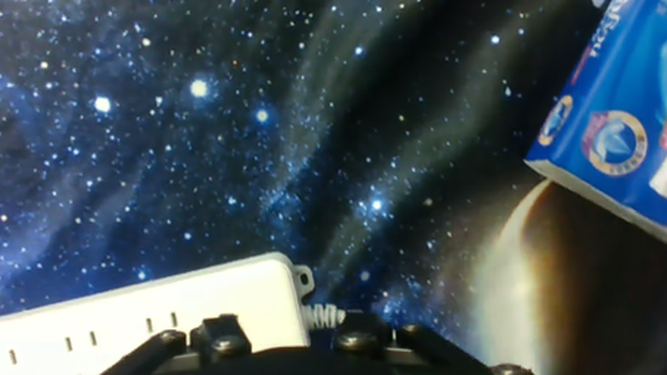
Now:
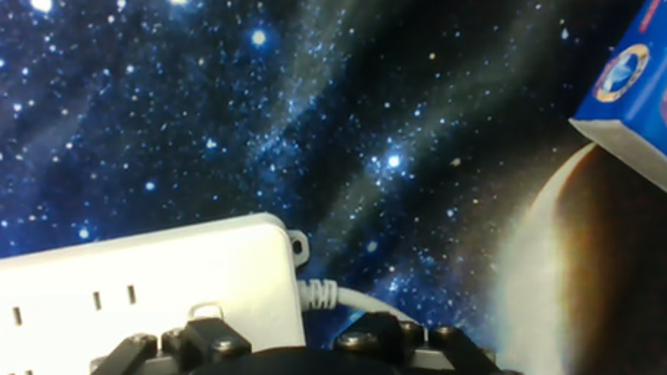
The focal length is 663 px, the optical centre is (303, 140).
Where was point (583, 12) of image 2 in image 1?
[523, 72]
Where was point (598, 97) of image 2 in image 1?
[540, 141]
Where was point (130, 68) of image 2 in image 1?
[168, 147]
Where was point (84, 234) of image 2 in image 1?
[142, 276]
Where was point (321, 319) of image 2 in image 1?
[325, 334]
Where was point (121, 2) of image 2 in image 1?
[159, 99]
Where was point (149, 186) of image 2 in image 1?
[187, 236]
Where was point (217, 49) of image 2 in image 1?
[231, 127]
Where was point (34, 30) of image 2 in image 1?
[98, 125]
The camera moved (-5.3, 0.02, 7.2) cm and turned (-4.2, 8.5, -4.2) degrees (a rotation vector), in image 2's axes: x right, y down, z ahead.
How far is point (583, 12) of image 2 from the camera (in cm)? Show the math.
Same point in image 1: (523, 72)
Lens distortion: small
Corrected for the turn = (523, 72) rotated by (4.2, -8.5, 4.2) degrees = (426, 38)
Shift in x = 426 - 583 = -157 px
Pixels from centre = 426 - 303 = 123 px
Depth = (focal length · move right - pixels from centre · move ahead) / shift = (663 · (-5.3) - 123 · 7.2) / (-157) = (-3513.9 - 885.6) / (-157) = -4399.5 / (-157) = 28.0 cm
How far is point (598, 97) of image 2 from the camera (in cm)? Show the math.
Same point in image 1: (540, 141)
Lens distortion: small
Corrected for the turn = (540, 141) rotated by (4.2, -8.5, 4.2) degrees = (435, 106)
Shift in x = 435 - 598 = -163 px
Pixels from centre = 435 - 303 = 132 px
Depth = (focal length · move right - pixels from centre · move ahead) / shift = (663 · (-5.3) - 132 · 7.2) / (-163) = (-3513.9 - 950.4) / (-163) = -4464.3 / (-163) = 27.4 cm
